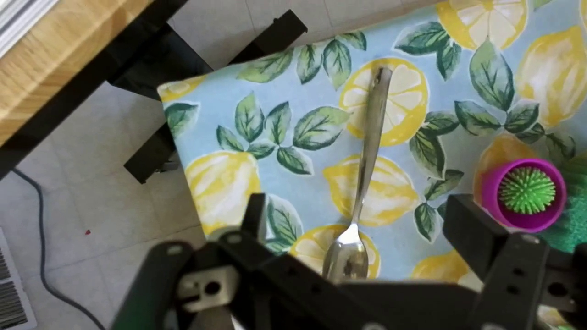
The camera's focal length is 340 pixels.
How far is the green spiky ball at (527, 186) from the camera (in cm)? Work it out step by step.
Real size: about 3.8 cm
Edges: (527, 167), (527, 214)
Size in the image = 214 - 167 = 47 px
Distance from the camera = focal length * real size / size in the image = 340 * 3.8 / 47 = 27.5 cm
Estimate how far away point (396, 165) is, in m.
0.297
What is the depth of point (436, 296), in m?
0.090
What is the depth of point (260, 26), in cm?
101.6
